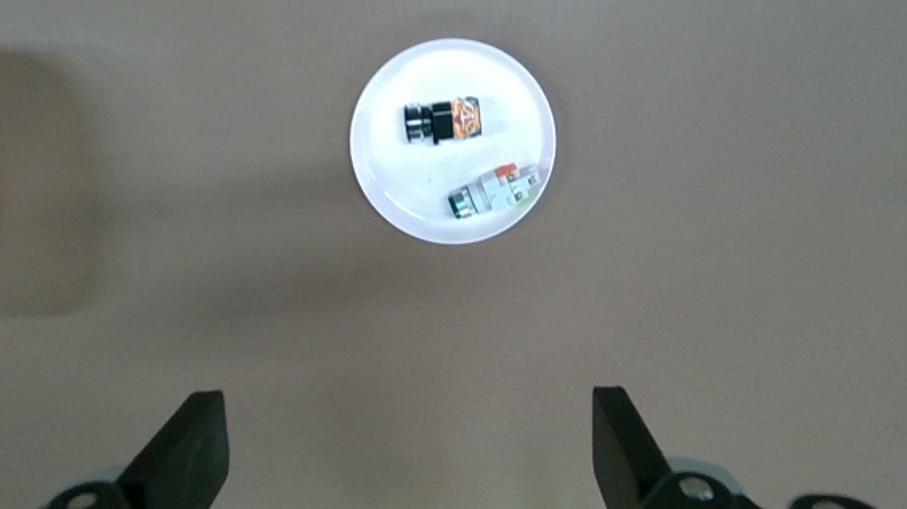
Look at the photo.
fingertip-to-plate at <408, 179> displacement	2.4 cm left, 0.7 cm up, 41.7 cm forward
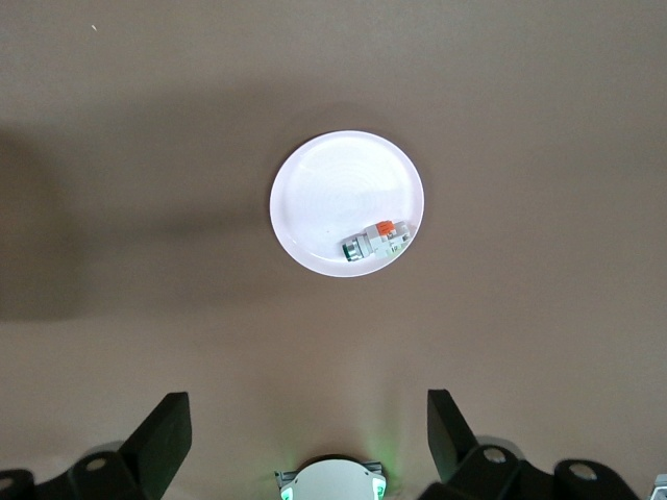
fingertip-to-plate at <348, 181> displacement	2.9 cm right, 10.5 cm up, 33.2 cm forward
